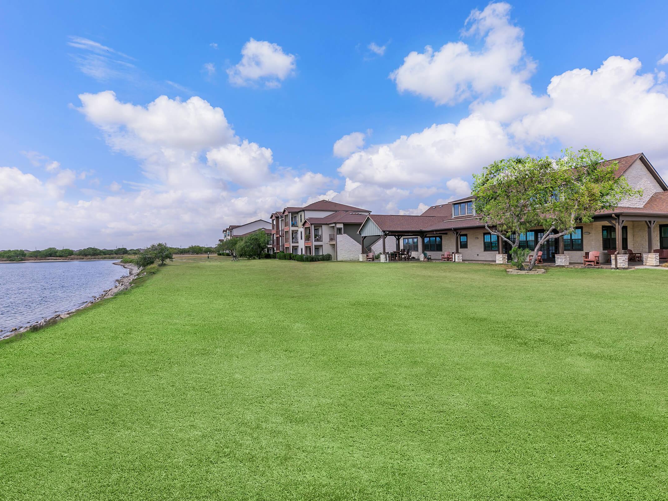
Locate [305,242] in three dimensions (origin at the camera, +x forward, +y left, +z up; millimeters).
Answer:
(51654, 4168, 1118)

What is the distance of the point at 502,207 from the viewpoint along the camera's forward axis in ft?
77.6

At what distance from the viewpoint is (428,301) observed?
41.8 feet

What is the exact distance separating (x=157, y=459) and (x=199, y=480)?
24.3 inches

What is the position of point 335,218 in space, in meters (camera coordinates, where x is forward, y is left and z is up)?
(49.08, -0.17, 4.29)

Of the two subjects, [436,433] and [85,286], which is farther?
[85,286]

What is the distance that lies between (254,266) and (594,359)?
31442 mm

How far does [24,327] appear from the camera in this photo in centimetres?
1253

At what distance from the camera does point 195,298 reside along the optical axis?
14.3m

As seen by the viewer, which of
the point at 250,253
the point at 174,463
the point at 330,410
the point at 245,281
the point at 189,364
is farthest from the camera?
the point at 250,253

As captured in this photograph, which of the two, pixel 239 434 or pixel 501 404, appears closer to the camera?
pixel 239 434

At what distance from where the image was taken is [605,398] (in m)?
5.04

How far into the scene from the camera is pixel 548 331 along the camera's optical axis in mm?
8537

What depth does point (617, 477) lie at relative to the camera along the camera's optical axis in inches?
135

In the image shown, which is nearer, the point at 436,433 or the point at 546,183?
the point at 436,433

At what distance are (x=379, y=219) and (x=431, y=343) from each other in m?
32.4

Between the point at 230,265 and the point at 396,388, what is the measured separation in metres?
36.7

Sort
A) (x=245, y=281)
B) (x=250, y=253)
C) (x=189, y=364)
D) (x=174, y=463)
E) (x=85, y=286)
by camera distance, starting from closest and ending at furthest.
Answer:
(x=174, y=463) → (x=189, y=364) → (x=245, y=281) → (x=85, y=286) → (x=250, y=253)

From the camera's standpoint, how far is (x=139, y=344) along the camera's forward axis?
7.74m

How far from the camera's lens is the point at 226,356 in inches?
270

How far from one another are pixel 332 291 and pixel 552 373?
416 inches

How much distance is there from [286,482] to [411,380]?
2818 millimetres

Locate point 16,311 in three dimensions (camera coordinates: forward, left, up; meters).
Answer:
(17.24, 15.73, -3.04)
